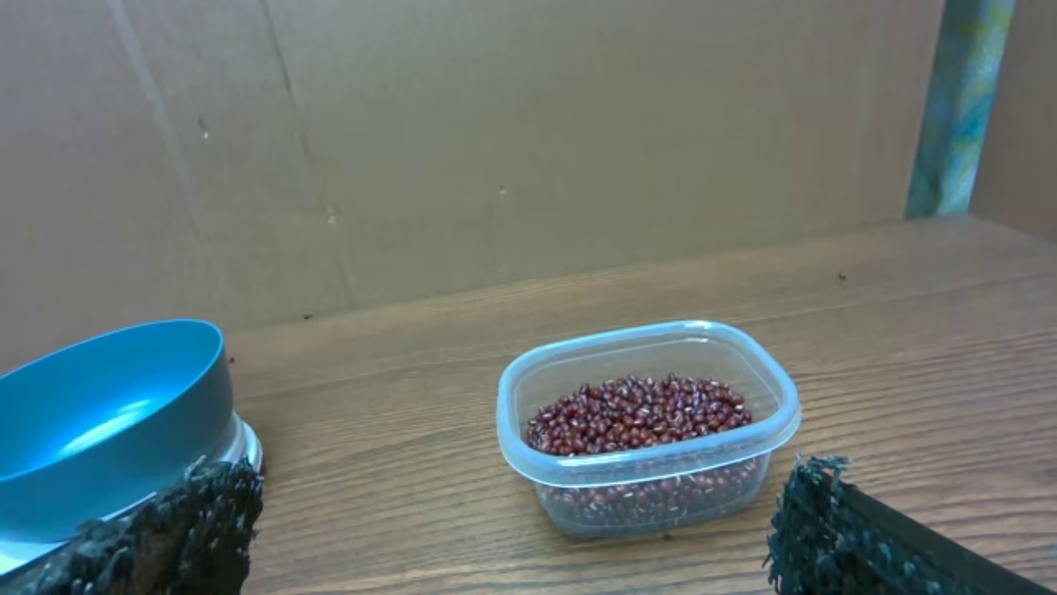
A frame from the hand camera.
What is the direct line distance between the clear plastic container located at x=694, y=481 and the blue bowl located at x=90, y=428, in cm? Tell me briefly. About 41.8 cm, straight-line.
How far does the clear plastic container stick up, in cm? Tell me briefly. Its top is 7.4 cm up.
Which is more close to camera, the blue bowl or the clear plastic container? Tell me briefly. The clear plastic container is closer to the camera.
